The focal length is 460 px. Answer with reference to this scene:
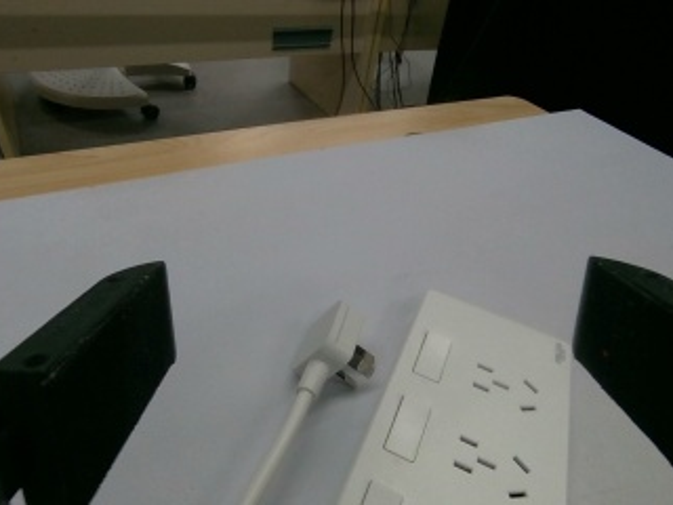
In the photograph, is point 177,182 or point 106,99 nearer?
point 177,182

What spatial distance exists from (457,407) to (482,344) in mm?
45

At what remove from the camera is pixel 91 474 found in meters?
0.068

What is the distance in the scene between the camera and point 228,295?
278 mm

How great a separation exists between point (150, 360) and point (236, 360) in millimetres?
164

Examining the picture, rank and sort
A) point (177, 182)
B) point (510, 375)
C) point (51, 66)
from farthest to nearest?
point (51, 66) > point (177, 182) > point (510, 375)

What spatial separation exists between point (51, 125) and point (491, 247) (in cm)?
165.2

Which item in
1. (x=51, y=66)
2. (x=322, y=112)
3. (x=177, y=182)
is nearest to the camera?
(x=177, y=182)

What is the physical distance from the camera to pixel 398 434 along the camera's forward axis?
0.199 meters

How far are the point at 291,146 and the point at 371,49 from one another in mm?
1248

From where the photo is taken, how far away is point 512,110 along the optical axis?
1.992ft

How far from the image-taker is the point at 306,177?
389 mm

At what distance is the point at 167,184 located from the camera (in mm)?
356

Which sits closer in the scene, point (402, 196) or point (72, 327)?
point (72, 327)

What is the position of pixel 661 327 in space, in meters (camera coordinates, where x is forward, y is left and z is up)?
(0.077, -0.055, -0.013)

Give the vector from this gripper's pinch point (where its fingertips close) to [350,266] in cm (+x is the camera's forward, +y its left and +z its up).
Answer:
(20.0, -0.2, -0.2)

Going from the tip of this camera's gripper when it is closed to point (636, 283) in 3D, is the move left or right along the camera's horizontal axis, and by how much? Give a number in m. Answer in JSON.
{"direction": "right", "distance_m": 0.048}

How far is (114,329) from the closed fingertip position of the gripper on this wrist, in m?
0.059

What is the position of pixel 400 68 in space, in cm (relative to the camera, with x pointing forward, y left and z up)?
(171.1, -23.9, 68.9)

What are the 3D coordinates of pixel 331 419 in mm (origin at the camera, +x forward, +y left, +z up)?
(226, 3, -83)

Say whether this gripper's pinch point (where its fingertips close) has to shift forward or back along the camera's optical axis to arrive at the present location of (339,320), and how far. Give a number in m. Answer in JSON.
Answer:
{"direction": "forward", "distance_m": 0.115}

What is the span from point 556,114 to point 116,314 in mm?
625

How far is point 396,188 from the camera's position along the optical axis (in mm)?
397

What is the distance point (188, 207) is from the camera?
1.106 feet

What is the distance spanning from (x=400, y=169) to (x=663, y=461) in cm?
28.4

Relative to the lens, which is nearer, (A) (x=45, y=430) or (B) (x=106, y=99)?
(A) (x=45, y=430)

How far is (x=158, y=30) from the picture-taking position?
121.0cm
